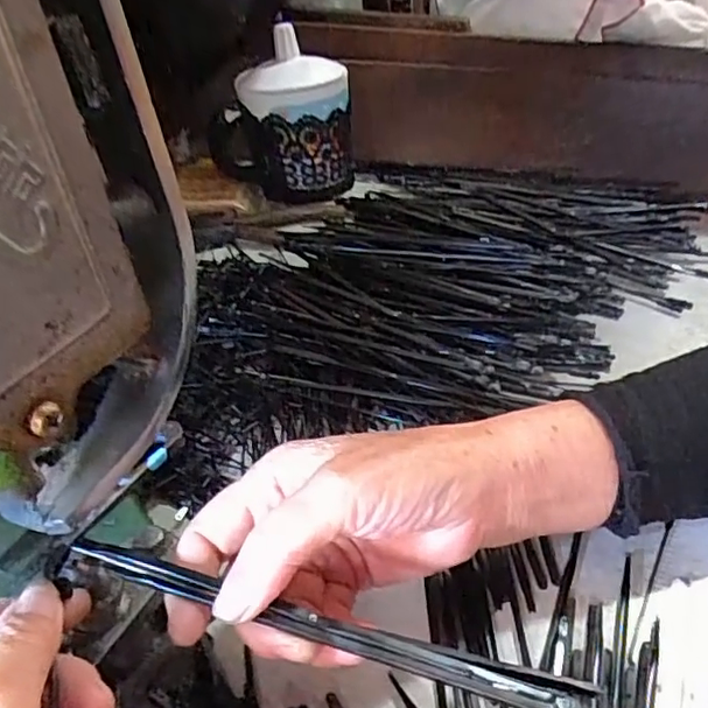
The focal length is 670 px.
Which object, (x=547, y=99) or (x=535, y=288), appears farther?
(x=547, y=99)

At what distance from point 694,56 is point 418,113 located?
9.17 inches

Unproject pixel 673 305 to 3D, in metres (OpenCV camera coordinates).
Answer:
(0.217, -0.033, 0.444)

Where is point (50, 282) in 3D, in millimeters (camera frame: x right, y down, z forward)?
(-74, -17, 172)

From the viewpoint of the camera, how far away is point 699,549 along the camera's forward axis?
29.0 centimetres

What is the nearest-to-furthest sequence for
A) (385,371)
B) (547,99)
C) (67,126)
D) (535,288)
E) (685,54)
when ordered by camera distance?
(67,126), (385,371), (535,288), (685,54), (547,99)

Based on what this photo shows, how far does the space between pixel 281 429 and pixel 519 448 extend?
0.545ft

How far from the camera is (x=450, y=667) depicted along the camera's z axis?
0.680ft

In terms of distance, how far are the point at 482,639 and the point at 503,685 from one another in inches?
2.82

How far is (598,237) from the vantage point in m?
0.498

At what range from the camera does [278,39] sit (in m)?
0.569

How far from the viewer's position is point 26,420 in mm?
179

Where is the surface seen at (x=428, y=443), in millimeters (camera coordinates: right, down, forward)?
(27, 33, 240)

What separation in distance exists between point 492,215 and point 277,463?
350mm

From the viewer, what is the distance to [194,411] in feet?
1.283

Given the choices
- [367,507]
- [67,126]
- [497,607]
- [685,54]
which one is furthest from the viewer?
[685,54]

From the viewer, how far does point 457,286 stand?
1.439 feet

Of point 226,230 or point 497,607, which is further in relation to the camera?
point 226,230

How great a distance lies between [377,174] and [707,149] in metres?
0.284

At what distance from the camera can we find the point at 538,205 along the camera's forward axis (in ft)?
1.782

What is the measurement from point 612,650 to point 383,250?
305mm

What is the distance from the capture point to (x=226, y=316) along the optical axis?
1.474ft
